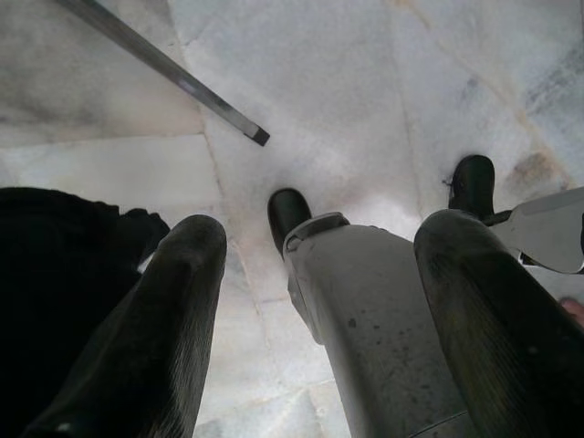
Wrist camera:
From this vantage point, how far off is the spot at pixel (188,15), in cm? A rough figure will do. Number only.
=> 53
Can you tell how far the spot at pixel (157,196) is from the camera, in cm? A rough figure will do. Number only.
=> 57
How much distance separates the camera from the spot at pixel (340,191), in cm? A rough figure will do. Number only.
=> 60
In this picture, how far from the camera is the spot at pixel (445,326), in cm? A rough figure will do. Number only.
=> 8
Please give distance of the spot at pixel (188,15) from the spot at pixel (340,191). Use cm. A rough figure will do. Number only.
=> 35
Give me the depth of the spot at pixel (557,45). Use cm. A rough figure will do. Number only.
=> 59
